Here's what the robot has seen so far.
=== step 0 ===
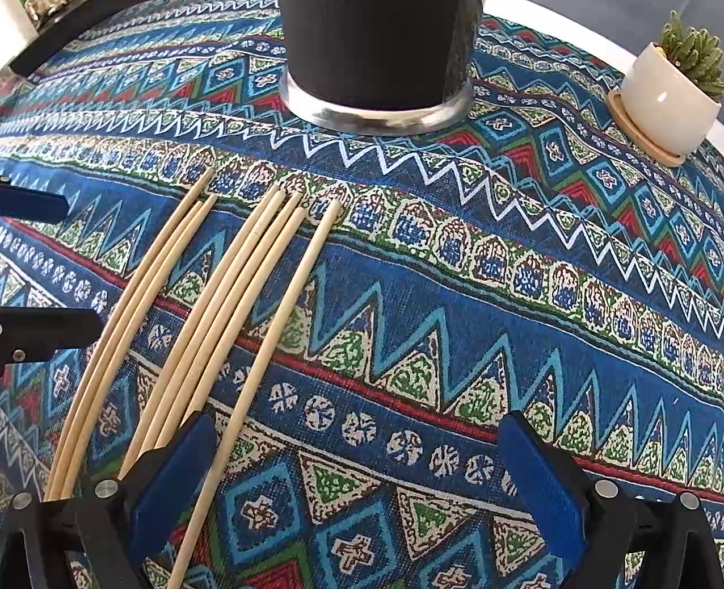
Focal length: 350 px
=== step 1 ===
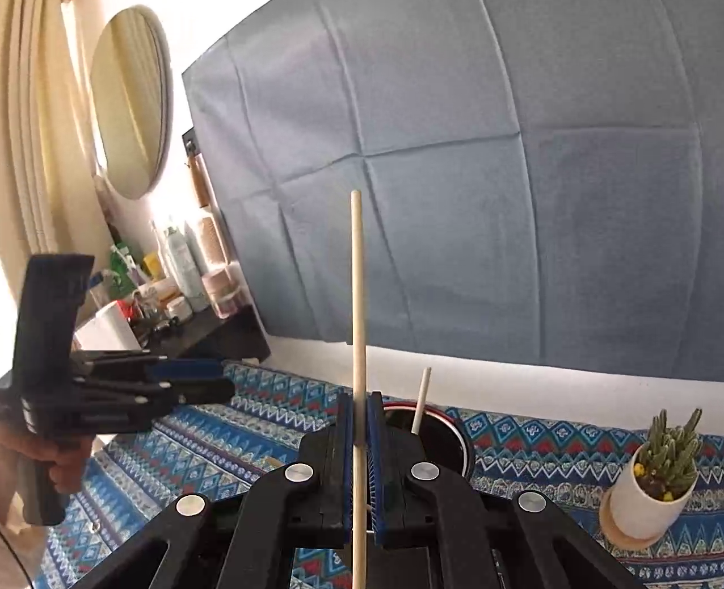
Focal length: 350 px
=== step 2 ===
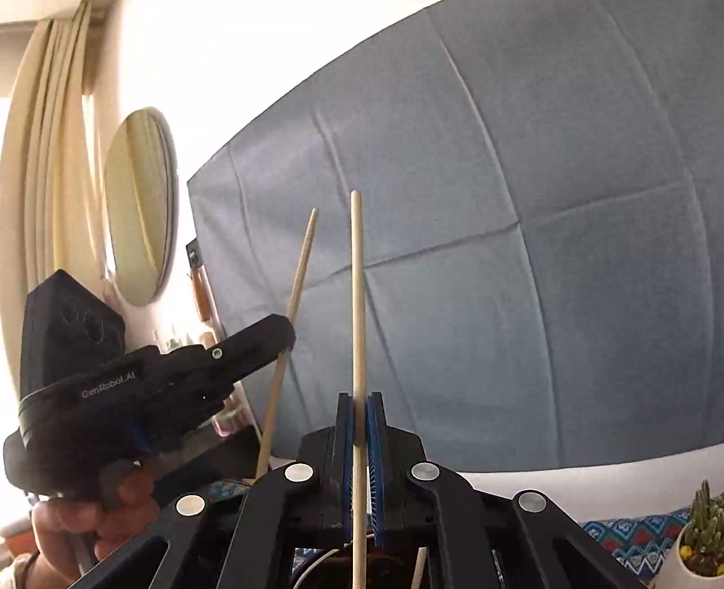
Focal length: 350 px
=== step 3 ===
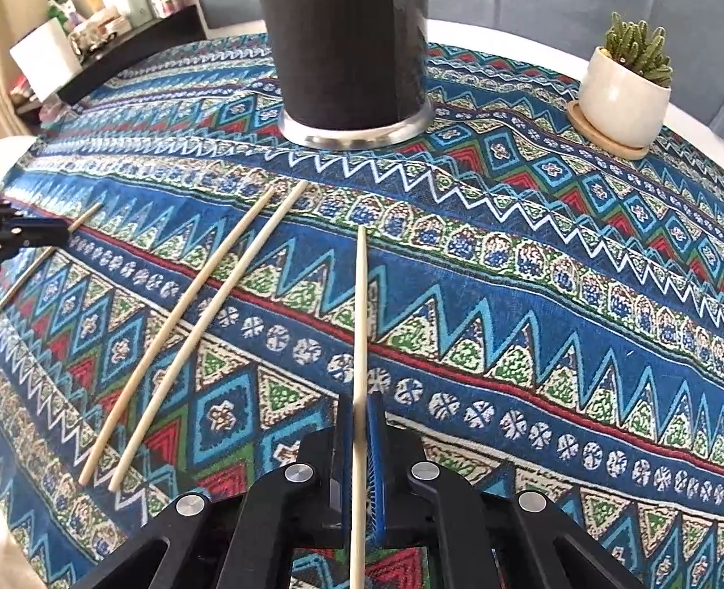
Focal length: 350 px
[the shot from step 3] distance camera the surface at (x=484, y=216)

17.9 cm

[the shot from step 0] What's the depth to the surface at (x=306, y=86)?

16.2 cm

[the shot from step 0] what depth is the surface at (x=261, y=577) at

8.9 cm

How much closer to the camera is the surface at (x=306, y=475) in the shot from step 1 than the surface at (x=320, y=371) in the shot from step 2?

46.8 cm

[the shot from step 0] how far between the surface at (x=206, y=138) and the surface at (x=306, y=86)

6.1 cm

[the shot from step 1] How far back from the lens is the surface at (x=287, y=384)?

56.0 cm

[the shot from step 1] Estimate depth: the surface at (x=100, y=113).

82.8 cm

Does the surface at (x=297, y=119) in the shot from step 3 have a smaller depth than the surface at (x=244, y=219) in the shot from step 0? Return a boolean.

False

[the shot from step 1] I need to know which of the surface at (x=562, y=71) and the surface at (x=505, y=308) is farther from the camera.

The surface at (x=505, y=308)

